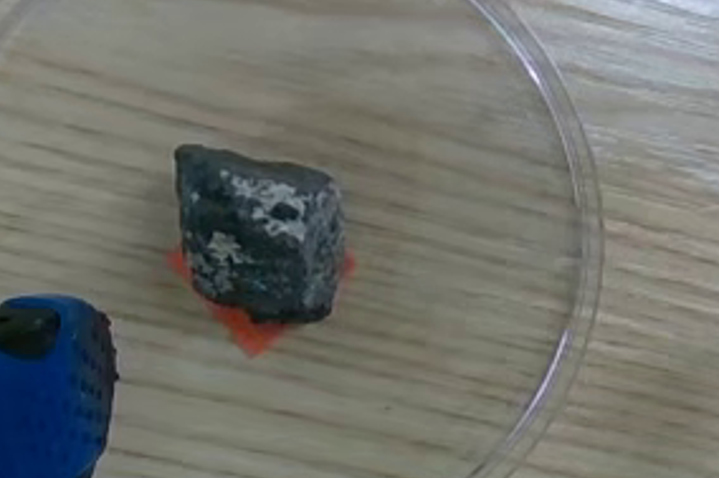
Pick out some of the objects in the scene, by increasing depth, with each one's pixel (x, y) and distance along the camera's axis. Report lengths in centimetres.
1. dark gray rock: [259, 239]; 11.9 cm
2. orange tape piece: [251, 337]; 14.5 cm

